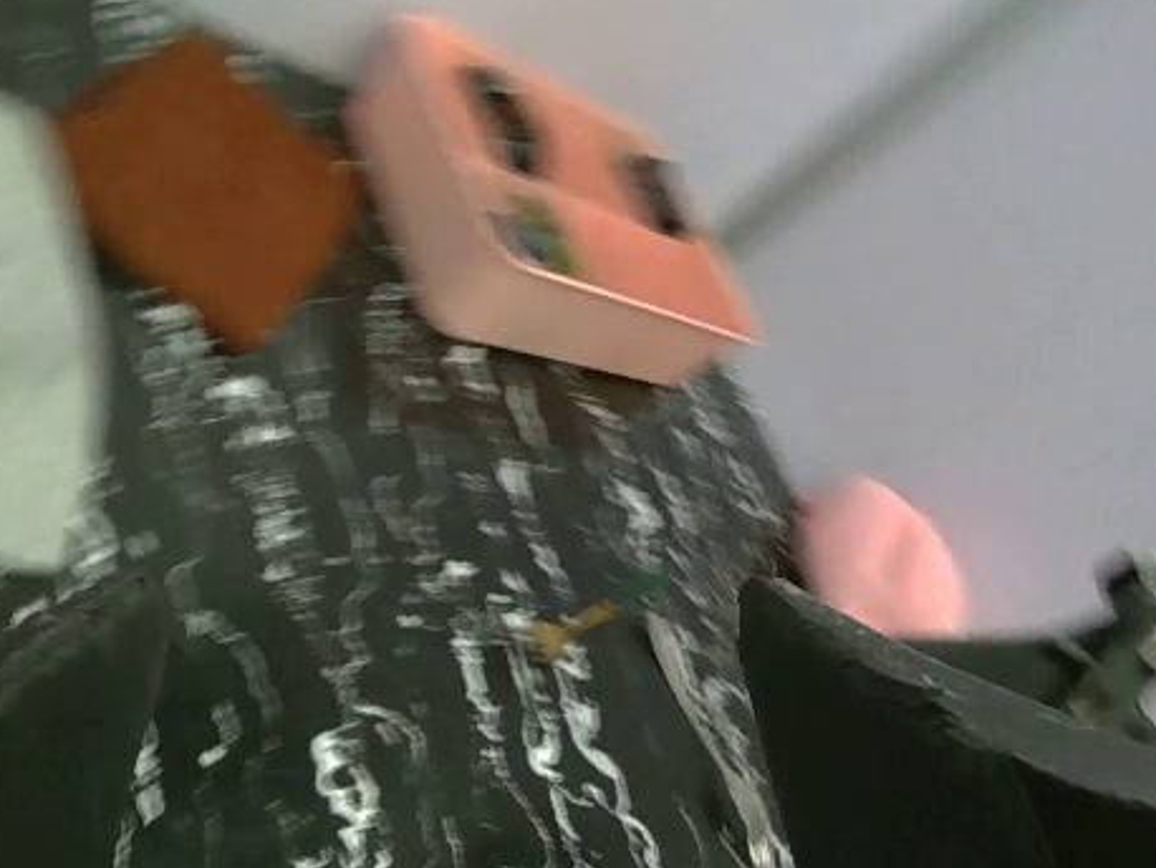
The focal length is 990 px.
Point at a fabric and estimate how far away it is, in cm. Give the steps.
Location: (210, 200)
Endpoints: (97, 86), (309, 288)
Size in the image = sqrt((309 - 97)^2 + (288 - 86)^2) = 293 px
Physical size ≈ 15.4 cm
Distance = focal length * physical size / size in the image = 990 * 15.4 / 293 = 52.0 cm
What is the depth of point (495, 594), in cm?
53.9
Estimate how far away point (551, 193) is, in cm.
75.5
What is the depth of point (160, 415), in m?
0.45
